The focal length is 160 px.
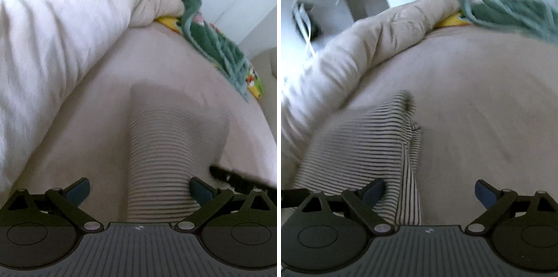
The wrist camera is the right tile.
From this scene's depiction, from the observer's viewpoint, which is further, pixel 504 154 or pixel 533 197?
pixel 504 154

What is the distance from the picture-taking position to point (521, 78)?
242 mm

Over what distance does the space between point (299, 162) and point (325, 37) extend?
2261mm

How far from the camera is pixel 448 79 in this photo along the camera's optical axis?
0.295m

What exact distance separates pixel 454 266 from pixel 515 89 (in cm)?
27.5

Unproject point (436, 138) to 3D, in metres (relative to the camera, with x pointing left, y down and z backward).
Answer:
(-0.022, 0.000, -0.209)

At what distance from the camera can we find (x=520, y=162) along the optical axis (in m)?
0.151

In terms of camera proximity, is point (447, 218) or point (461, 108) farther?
point (461, 108)

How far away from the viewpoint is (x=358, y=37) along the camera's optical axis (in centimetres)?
35.6

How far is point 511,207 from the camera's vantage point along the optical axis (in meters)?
0.069

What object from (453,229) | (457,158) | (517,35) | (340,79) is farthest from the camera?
(517,35)

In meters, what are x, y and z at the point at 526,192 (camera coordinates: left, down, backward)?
(-0.108, 0.054, -0.129)

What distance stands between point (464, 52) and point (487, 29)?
1.009 feet

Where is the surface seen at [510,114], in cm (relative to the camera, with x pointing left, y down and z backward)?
(-12.8, -3.6, -19.8)

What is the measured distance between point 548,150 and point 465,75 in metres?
0.210

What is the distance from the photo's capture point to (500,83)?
9.64 inches

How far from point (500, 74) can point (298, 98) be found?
0.414 m

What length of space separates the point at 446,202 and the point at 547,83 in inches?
11.03

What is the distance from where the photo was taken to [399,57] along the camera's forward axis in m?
0.467

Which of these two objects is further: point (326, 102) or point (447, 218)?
point (326, 102)

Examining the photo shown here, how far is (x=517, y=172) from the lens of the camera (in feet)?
0.476

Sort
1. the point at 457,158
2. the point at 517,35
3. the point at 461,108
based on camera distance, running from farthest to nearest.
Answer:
1. the point at 517,35
2. the point at 461,108
3. the point at 457,158

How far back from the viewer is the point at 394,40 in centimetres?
44.7
